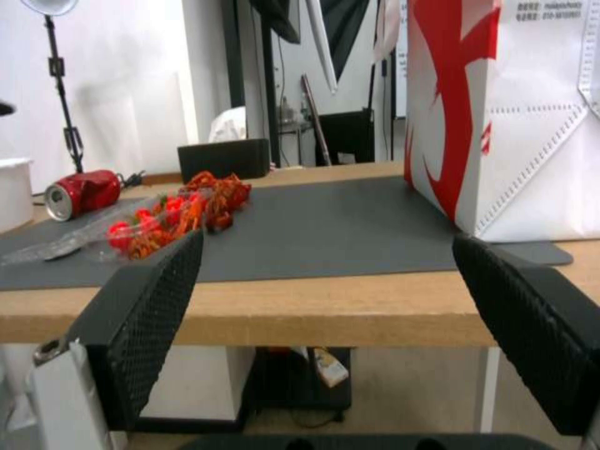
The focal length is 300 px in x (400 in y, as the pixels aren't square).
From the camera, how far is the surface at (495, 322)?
9.6 centimeters.
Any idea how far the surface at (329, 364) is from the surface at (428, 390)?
41.1 centimeters.
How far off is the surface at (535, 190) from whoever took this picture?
28.5 centimeters.
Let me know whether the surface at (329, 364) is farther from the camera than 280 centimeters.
No.
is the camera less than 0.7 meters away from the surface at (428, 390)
No.
